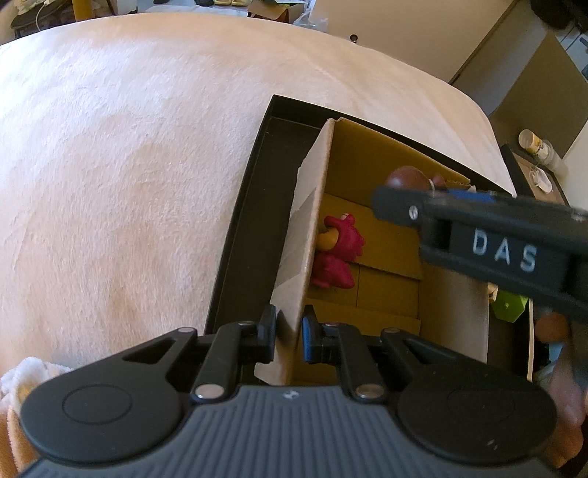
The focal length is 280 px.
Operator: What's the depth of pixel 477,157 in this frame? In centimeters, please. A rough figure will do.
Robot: 39 centimeters.
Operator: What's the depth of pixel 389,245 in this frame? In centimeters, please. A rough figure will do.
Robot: 26 centimeters.
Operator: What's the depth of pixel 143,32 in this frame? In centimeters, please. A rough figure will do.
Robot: 34 centimeters.
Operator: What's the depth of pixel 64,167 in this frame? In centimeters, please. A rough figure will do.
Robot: 22 centimeters.
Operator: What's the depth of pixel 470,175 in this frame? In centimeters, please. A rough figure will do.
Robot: 33 centimeters.
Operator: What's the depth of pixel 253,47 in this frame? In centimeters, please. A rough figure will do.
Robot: 36 centimeters.
